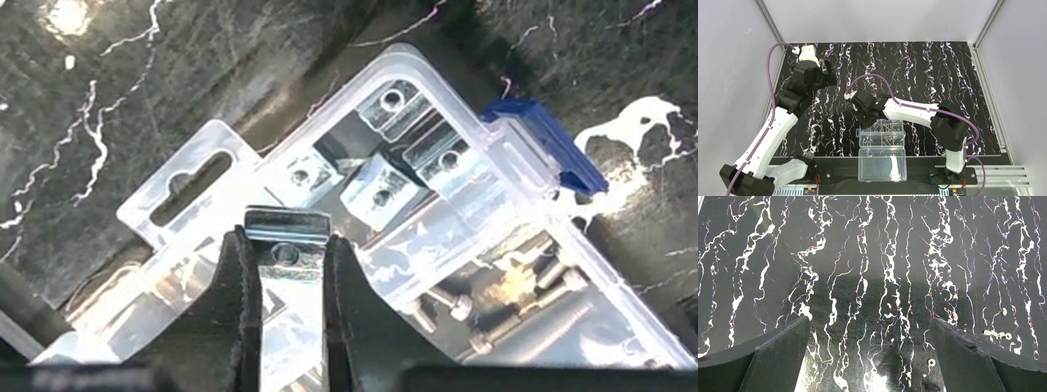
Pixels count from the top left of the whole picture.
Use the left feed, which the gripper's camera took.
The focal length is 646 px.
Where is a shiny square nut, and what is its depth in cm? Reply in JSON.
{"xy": [287, 232], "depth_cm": 14.4}
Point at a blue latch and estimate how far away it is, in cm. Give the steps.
Location: (544, 143)
Edges: (498, 99), (606, 190)
Size in pixels = √((606 - 498)² + (190 - 99)²) = 141 px
Physical size ≈ 3.2 cm
Depth = focal length × physical size / size in pixels = 646 × 3.2 / 141 = 14.7 cm
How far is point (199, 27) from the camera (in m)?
0.186
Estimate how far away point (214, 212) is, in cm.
16.8
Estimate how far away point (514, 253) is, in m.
0.197
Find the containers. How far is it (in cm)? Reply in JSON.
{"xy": [392, 189], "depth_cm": 19.2}
